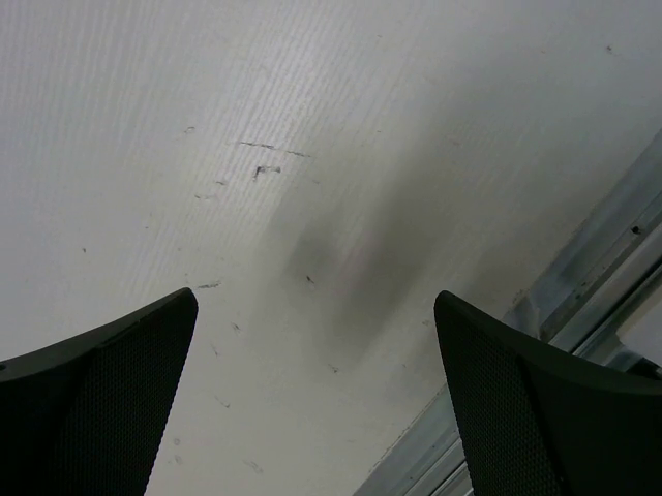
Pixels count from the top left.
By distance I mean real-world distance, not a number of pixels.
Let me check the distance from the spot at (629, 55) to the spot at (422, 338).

13.3 cm

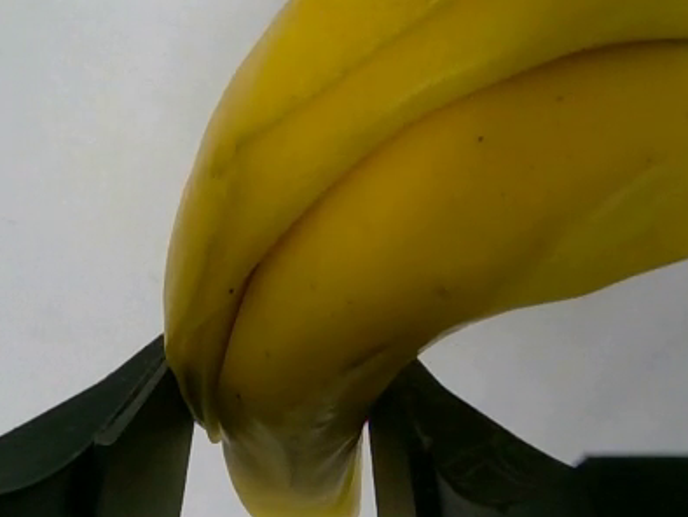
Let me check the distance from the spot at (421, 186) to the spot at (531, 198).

1.3 cm

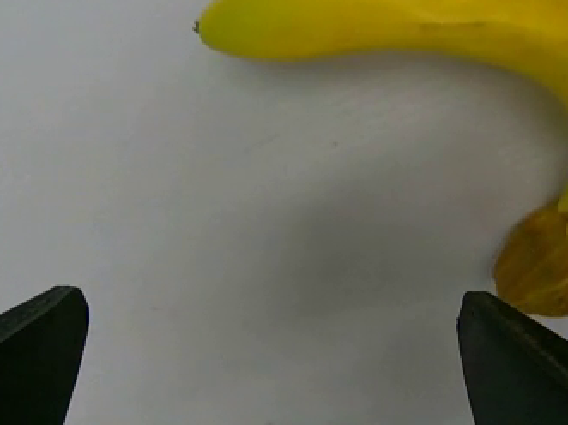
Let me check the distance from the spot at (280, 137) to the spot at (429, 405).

14.7 cm

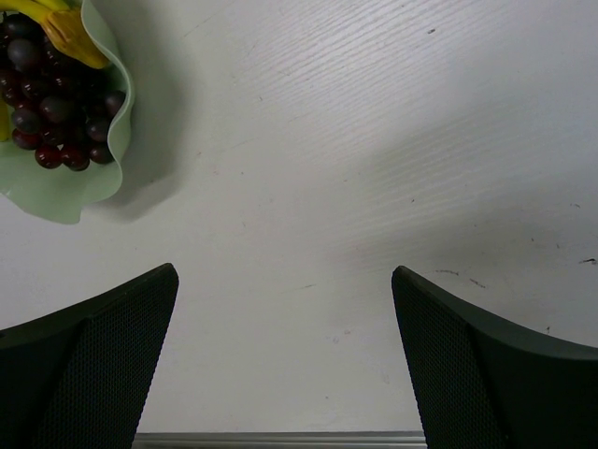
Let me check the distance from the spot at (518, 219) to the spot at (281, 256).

18.0 cm

